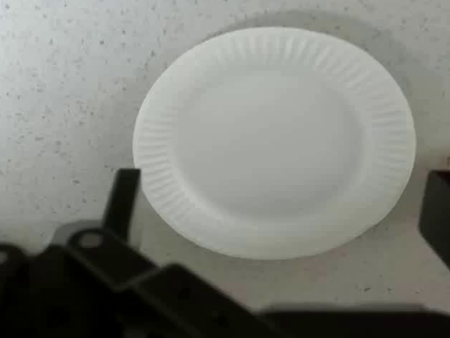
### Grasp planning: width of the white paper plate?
Roughly 0.213 m.

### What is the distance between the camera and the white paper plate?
Roughly 0.408 m.

